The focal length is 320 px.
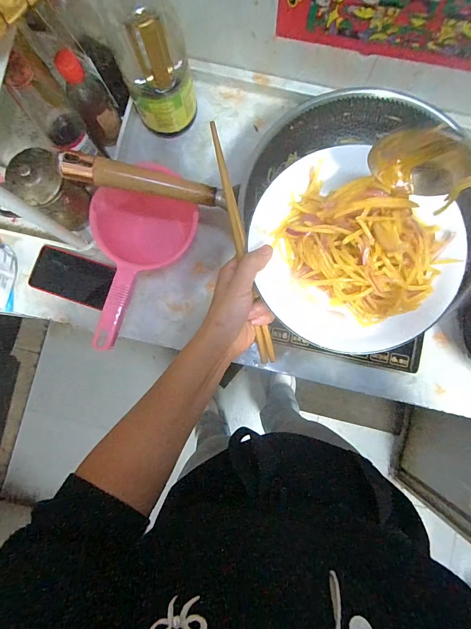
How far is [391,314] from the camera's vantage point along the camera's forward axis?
0.305 meters

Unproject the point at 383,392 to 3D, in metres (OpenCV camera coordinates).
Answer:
(0.248, 0.130, 0.535)

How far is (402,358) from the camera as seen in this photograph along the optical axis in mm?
487

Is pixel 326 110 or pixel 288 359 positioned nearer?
pixel 326 110

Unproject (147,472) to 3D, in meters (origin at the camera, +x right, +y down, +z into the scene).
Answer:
(-0.079, 0.141, 0.286)

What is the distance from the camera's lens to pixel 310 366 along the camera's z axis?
54.4 centimetres

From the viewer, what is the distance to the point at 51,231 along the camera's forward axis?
0.442 meters

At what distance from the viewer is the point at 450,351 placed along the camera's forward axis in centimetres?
53.4

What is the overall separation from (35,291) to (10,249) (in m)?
0.092

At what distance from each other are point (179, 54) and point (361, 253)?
1.332ft

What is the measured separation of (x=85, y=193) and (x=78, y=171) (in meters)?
0.145

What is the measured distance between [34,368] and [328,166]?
1.354 m

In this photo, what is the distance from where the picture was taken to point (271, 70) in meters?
0.530

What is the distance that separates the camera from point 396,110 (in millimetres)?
441

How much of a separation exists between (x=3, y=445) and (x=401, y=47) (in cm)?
164.4

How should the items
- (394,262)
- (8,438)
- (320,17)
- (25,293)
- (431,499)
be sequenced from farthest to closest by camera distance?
(8,438) > (431,499) > (25,293) > (320,17) > (394,262)

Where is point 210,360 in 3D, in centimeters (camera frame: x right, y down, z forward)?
(-2.3, 4.3, 30.0)

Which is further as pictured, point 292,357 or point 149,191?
point 292,357

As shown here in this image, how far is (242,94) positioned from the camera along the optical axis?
22.68 inches

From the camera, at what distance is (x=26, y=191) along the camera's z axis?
1.498 feet

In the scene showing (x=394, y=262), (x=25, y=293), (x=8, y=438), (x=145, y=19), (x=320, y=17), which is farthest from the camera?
(x=8, y=438)

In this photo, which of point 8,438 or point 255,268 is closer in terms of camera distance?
point 255,268

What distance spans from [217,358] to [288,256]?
12.5 cm
